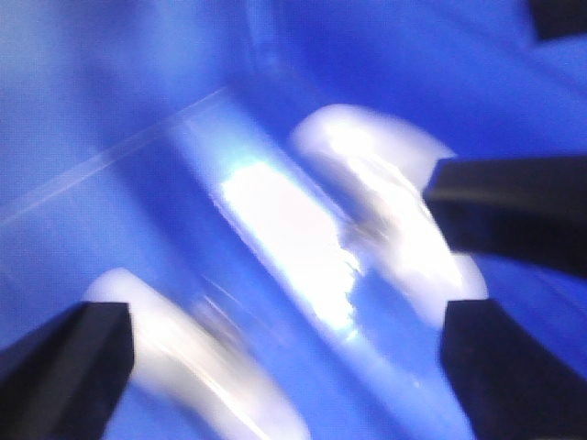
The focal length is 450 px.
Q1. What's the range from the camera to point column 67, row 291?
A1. 28.8cm.

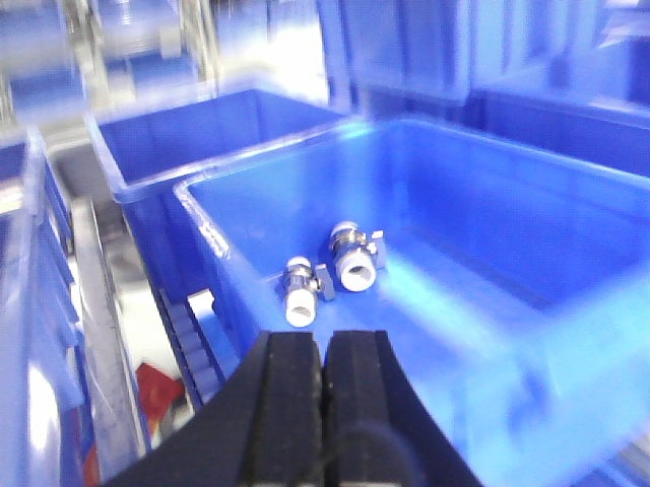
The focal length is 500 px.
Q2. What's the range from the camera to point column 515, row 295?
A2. 52.3cm.

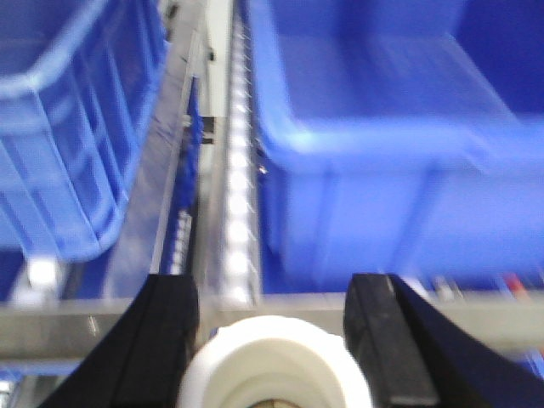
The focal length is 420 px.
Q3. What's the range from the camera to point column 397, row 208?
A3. 29.3cm.

